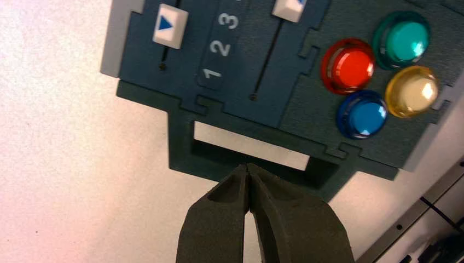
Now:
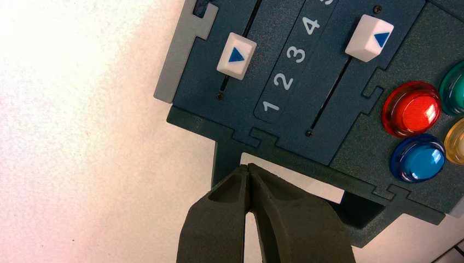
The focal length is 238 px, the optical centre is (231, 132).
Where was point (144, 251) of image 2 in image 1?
[105, 239]
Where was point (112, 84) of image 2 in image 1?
[38, 77]
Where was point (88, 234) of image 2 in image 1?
[48, 228]
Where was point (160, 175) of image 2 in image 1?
[103, 161]
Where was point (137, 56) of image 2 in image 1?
[56, 46]
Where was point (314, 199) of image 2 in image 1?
on the gripper
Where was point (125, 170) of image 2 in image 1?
[69, 160]
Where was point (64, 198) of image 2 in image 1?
[17, 194]
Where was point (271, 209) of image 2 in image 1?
on the gripper
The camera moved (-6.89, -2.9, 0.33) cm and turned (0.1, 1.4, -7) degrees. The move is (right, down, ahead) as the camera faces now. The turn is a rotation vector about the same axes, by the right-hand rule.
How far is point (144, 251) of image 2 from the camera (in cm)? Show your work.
Match in image 1: (105, 239)
Lens distortion: small
Without the rotation = (105, 239) rotated by (-0.1, -1.4, 7) degrees = (85, 224)
Parallax in x = 85 − 144 = -59 px
Pixels from centre = 85 − 231 = -146 px
Depth = (focal length × move right − pixels from centre × move ahead) / parallax = (238 × (-6.89) − (-146) × 0.33) / (-59) = (-1639.82 − (-48.18)) / (-59) = -1591.64 / (-59) = 27.0 cm
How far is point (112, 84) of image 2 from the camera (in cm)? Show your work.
Match in image 1: (38, 77)
Lens distortion: small
Without the rotation = (38, 77) rotated by (-0.1, -1.4, 7) degrees = (37, 52)
Parallax in x = 37 − 112 = -75 px
Pixels from centre = 37 − 231 = -194 px
Depth = (focal length × move right − pixels from centre × move ahead) / parallax = (238 × (-6.89) − (-194) × 0.33) / (-75) = (-1639.82 − (-64.02)) / (-75) = -1575.8 / (-75) = 21.0 cm
